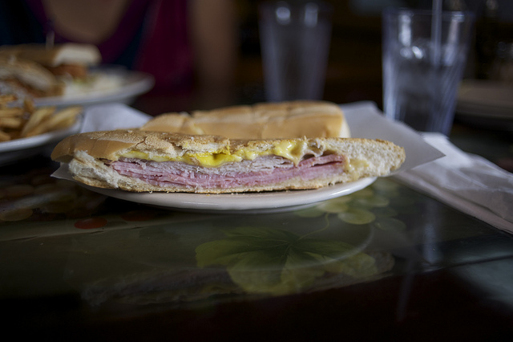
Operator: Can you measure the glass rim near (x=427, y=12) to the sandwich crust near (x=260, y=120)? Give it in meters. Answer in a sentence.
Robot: distance from the glass rim near (x=427, y=12) to the sandwich crust near (x=260, y=120) is roughly 0.215 m
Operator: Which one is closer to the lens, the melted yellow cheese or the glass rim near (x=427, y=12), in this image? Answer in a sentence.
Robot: In this photo, of the melted yellow cheese and the glass rim near (x=427, y=12), the one closer to the camera is the melted yellow cheese.
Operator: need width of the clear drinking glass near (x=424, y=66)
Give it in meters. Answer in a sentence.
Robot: A grasp on the clear drinking glass near (x=424, y=66) requires a jaw opening of about 0.080 m.
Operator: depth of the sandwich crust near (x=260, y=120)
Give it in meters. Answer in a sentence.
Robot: In camera coordinates, the sandwich crust near (x=260, y=120) has a depth of 0.478 m.
